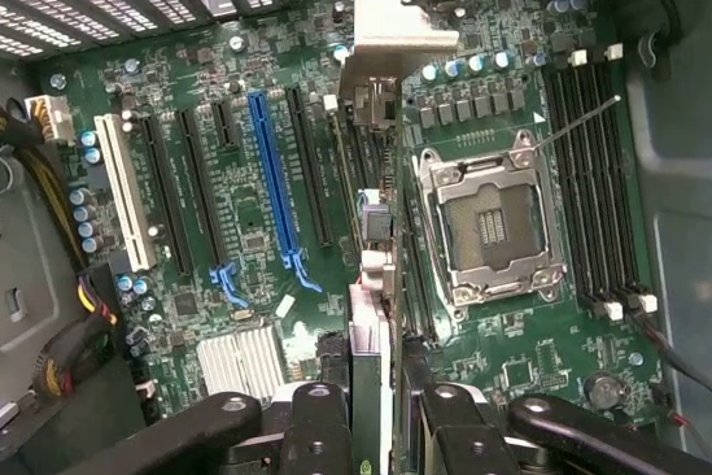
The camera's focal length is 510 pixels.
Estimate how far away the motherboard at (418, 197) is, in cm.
29.4
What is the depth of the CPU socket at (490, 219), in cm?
29.4
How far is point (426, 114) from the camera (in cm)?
28.5
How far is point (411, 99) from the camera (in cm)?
28.7
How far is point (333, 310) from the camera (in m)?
0.297
